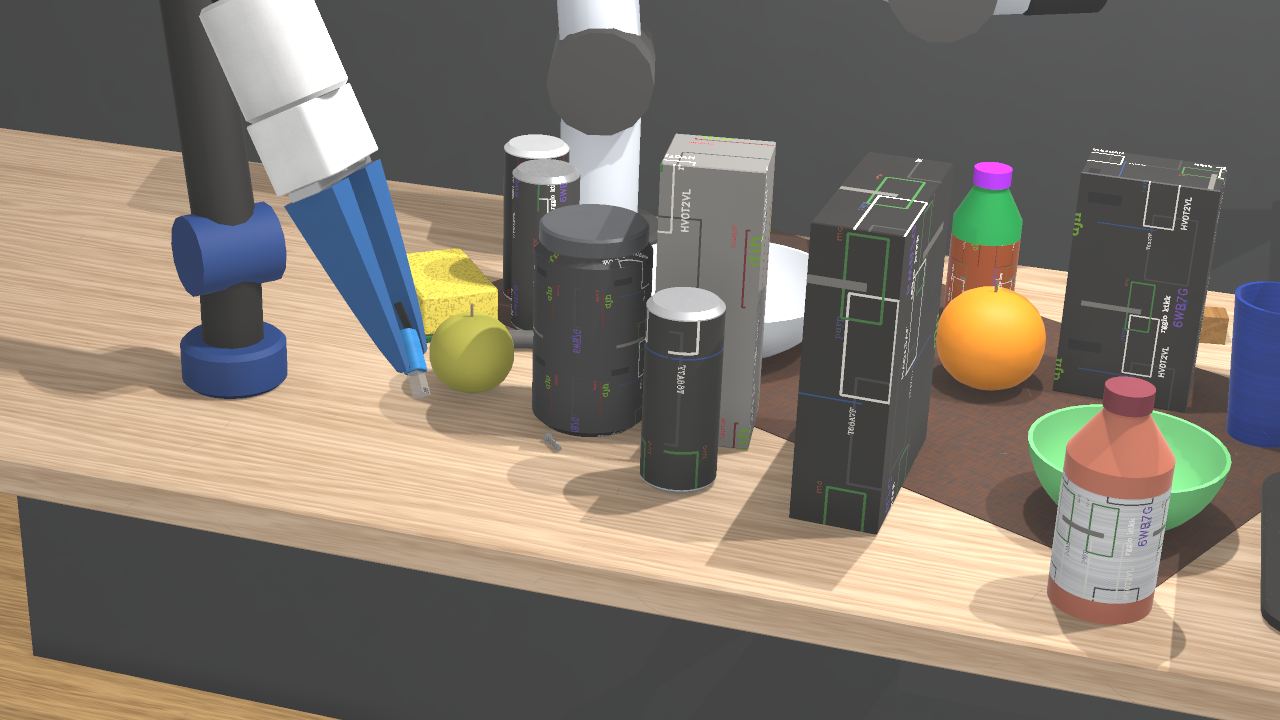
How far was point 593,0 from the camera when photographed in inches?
64.36

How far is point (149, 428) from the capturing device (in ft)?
4.687

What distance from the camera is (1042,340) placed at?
1.512 meters

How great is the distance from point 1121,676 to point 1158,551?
82 mm

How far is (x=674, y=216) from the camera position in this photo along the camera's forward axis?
4.486ft

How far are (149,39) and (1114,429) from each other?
1.439 metres

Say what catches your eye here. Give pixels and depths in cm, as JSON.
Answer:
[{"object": "bottle", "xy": [984, 234], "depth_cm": 158.8}]

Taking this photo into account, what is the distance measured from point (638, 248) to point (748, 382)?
4.80 inches

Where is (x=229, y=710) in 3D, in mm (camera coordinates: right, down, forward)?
(-533, 455, 2600)

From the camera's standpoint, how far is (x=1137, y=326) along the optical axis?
1499 mm

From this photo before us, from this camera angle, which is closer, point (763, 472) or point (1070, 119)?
point (763, 472)

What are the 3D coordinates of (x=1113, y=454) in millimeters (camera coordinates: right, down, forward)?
(282, 56, 1192)

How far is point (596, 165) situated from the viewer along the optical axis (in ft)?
5.551

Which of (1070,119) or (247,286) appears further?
(1070,119)

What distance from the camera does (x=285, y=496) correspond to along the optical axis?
134.3 centimetres

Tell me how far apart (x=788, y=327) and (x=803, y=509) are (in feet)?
0.735

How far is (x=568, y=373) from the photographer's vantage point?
1417 millimetres

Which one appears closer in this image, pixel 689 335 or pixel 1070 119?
pixel 689 335
